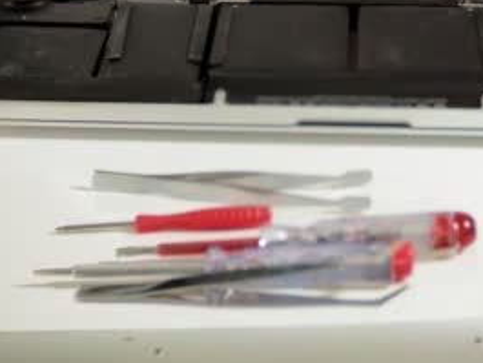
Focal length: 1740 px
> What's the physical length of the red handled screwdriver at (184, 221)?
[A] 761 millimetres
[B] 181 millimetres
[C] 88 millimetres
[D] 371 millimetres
C
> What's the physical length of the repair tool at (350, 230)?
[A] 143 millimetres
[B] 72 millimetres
A
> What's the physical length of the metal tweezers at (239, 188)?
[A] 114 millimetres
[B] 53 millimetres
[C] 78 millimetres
A
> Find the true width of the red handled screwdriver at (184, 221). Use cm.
0.7 centimetres
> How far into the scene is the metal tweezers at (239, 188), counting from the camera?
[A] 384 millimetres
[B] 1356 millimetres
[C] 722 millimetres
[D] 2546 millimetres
C
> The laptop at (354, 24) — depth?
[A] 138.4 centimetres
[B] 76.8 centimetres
B
